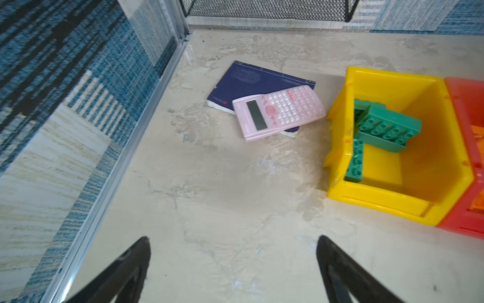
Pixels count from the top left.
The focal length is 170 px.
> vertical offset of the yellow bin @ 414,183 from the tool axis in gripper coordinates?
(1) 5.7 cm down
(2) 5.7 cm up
(1) 5.7 cm down
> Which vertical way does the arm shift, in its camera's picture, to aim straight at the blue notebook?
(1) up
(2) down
(1) up
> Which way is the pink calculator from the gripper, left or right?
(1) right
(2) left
(1) right
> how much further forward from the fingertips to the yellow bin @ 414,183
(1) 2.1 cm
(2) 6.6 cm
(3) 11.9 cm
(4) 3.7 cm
(3) 11.9 cm
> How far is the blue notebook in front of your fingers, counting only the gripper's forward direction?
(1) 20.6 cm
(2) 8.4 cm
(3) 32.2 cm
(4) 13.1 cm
(3) 32.2 cm
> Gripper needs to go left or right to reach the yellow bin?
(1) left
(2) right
(2) right
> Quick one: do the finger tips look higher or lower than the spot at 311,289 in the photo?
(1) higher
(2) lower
(1) higher
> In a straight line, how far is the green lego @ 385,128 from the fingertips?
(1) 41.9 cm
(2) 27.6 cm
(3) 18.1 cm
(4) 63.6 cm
(2) 27.6 cm
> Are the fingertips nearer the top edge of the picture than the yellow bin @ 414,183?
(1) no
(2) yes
(1) no
